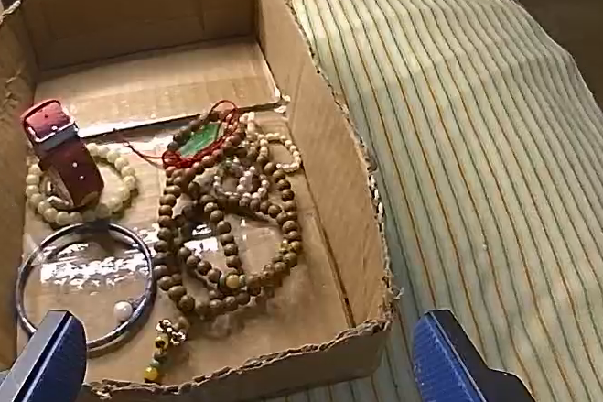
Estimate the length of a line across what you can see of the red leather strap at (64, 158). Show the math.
Actual size ≈ 5.5 cm
Edges: (36, 104), (88, 204)
Size in pixels = √((88 − 36)² + (204 − 104)²) = 113 px
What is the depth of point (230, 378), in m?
0.176
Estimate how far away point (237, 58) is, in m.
0.363
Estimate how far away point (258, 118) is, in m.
0.327
